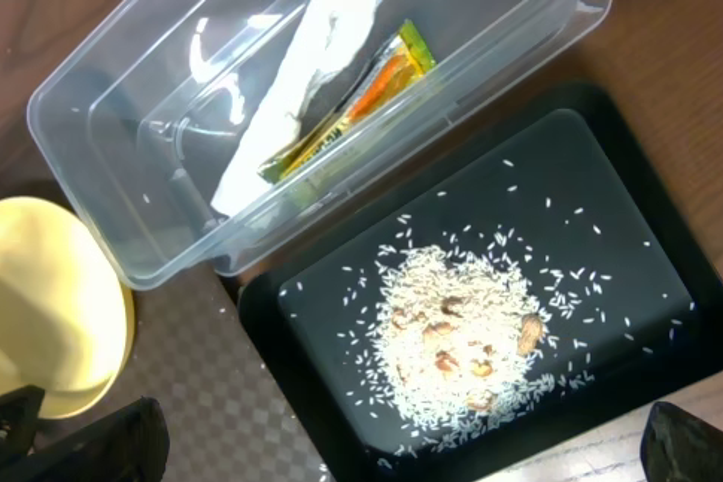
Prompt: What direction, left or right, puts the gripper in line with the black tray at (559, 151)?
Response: right

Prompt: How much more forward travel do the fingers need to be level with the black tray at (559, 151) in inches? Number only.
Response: 9.3

